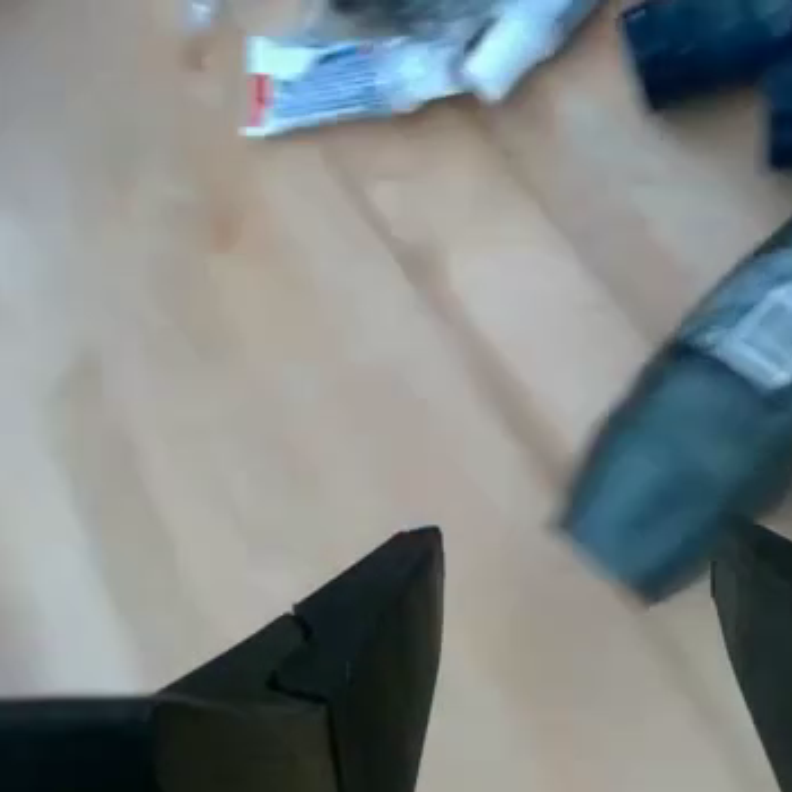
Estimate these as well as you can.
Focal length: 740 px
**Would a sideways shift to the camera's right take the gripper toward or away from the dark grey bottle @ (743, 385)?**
toward

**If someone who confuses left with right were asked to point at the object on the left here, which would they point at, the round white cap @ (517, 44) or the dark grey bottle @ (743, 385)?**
the dark grey bottle

